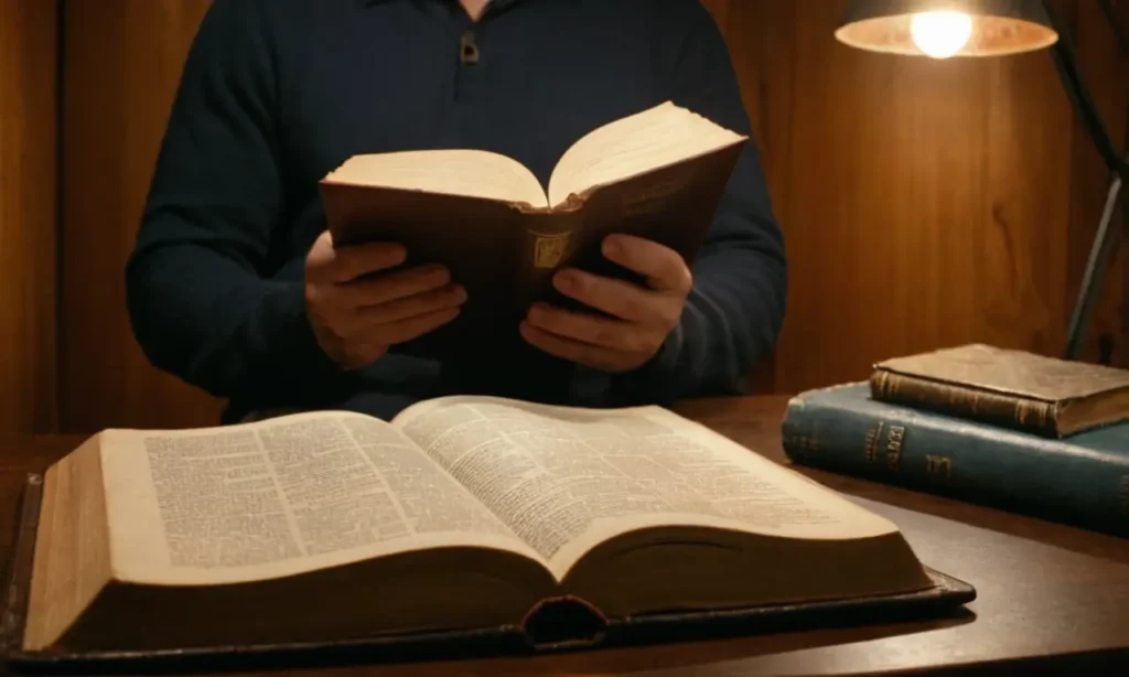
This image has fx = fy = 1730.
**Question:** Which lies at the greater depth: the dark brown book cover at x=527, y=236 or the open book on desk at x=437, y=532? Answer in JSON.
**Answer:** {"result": "dark brown book cover"}

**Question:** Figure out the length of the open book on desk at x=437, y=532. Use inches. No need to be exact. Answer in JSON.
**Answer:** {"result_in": 19}

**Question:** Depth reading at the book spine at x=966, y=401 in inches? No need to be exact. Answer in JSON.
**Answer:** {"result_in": 43}

